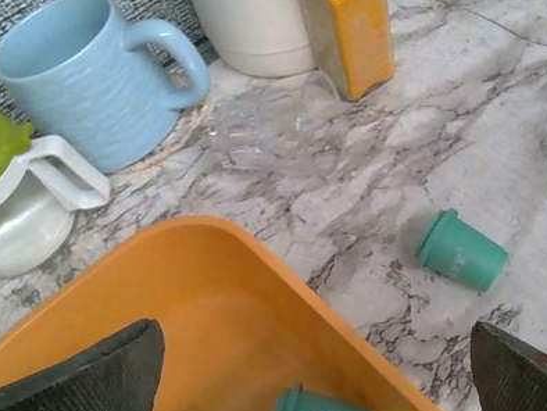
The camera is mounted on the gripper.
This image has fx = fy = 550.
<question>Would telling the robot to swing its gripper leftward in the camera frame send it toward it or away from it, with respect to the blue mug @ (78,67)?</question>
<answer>toward it</answer>
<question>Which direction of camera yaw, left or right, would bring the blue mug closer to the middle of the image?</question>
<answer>left</answer>
